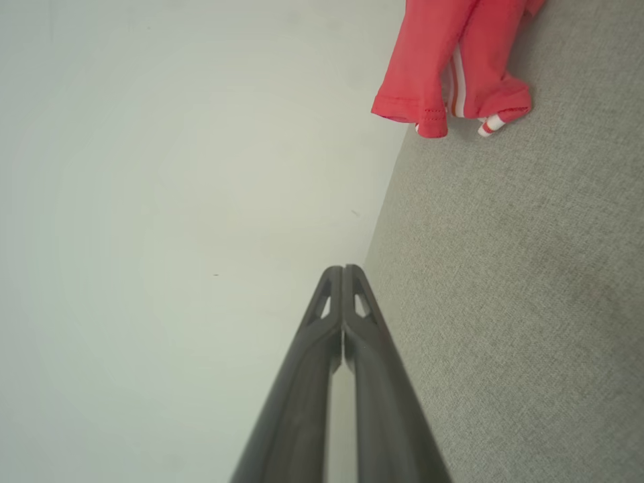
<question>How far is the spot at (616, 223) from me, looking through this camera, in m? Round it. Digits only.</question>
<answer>0.13</answer>
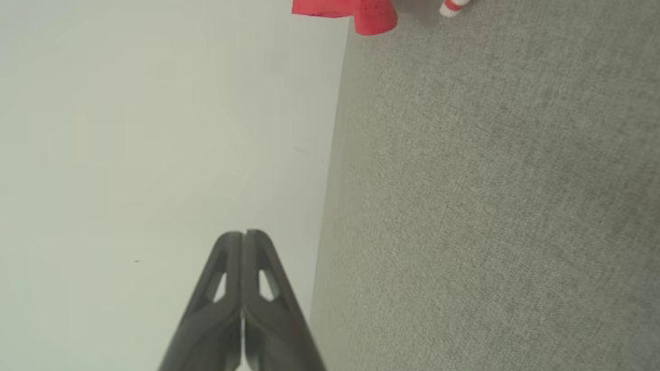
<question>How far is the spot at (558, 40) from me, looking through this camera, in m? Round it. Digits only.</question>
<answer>0.19</answer>
